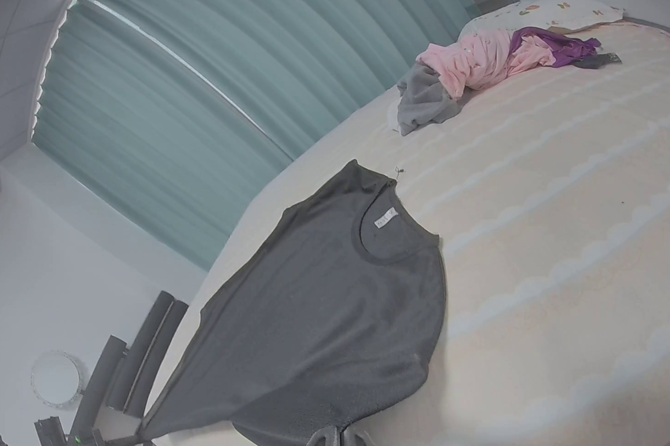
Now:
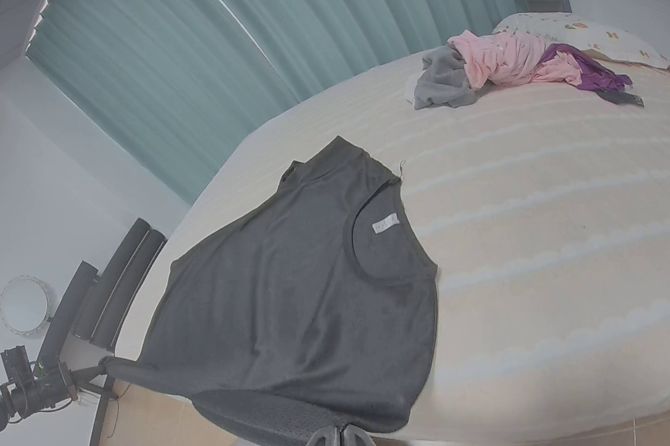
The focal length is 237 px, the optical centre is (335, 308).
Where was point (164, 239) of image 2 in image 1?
[187, 306]
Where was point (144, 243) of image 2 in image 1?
[170, 313]
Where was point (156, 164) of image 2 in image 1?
[172, 237]
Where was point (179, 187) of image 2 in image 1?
[196, 256]
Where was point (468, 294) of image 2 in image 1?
[514, 322]
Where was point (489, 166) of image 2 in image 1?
[496, 167]
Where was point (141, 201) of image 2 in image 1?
[162, 275]
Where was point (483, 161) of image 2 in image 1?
[487, 164]
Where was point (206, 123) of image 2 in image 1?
[212, 192]
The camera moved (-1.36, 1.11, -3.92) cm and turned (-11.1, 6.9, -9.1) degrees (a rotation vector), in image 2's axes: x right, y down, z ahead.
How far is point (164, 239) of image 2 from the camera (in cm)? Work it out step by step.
In image 1: (187, 306)
Lens distortion: too large to triangulate
Estimated depth ≈ 199.0 cm
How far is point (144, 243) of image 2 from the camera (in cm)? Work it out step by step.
In image 1: (170, 313)
Lens distortion: too large to triangulate
Estimated depth ≈ 182.4 cm
